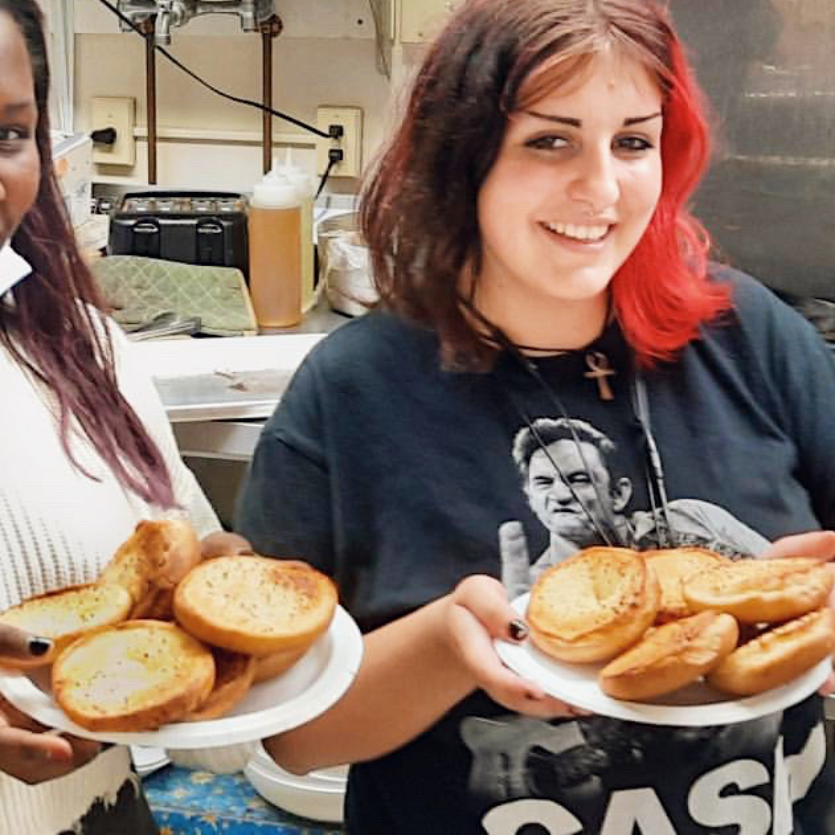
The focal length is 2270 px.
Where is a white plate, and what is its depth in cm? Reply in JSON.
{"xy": [244, 716], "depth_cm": 161.7}
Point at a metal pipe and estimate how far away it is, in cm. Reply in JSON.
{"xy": [150, 98], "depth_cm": 307.8}
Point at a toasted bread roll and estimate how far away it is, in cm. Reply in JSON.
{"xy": [254, 604], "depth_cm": 165.7}
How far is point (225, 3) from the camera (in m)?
2.94
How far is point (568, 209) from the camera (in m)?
1.71
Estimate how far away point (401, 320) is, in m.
1.80
